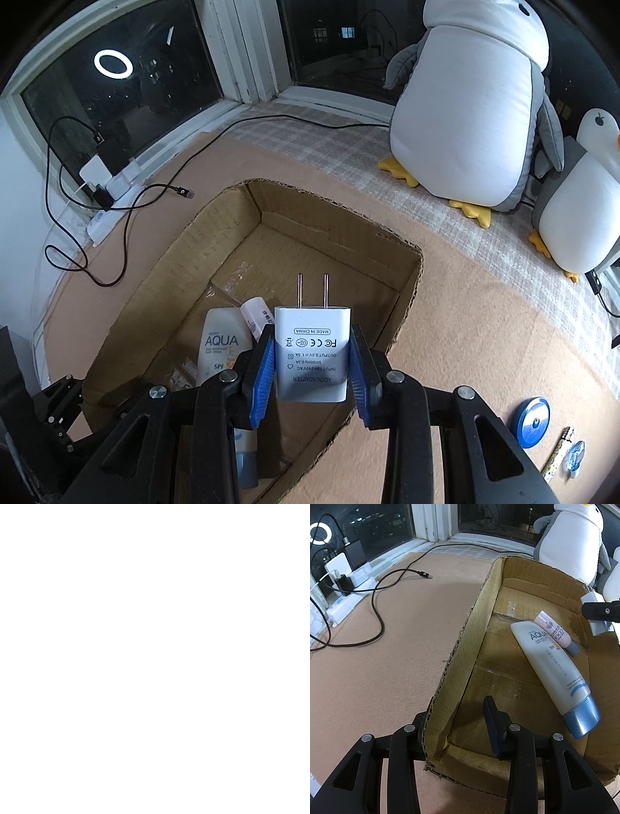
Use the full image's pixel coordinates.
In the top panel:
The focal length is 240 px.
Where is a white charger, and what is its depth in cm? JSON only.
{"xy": [312, 351], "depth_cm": 10.0}
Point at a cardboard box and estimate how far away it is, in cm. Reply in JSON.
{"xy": [163, 279], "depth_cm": 16.7}
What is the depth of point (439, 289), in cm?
19.1
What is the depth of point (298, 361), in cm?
10.0
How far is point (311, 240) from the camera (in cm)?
21.2
